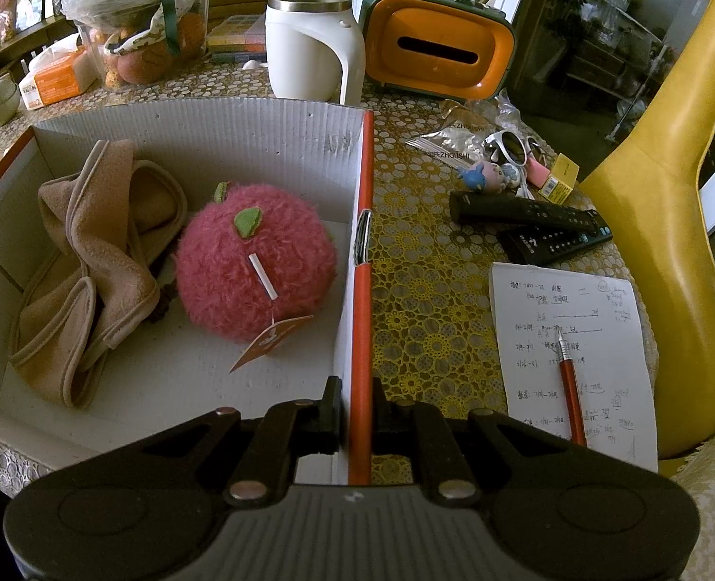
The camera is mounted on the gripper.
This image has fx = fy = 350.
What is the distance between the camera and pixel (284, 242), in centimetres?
Looking through the camera, pixel (284, 242) is about 18.2 cm away.
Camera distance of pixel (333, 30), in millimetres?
Relative to the camera, pixel (333, 30) sits at a depth of 279 mm.
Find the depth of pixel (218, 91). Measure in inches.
Pixel (218, 91) lies at roughly 15.2 in from the camera.
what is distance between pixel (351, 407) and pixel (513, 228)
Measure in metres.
Between pixel (351, 407) and pixel (513, 228), the distance is 0.266 m.
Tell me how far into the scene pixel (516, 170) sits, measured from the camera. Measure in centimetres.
Pixel (516, 170) has a depth from the camera of 33.2 cm.
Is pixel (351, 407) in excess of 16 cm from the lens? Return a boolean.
false
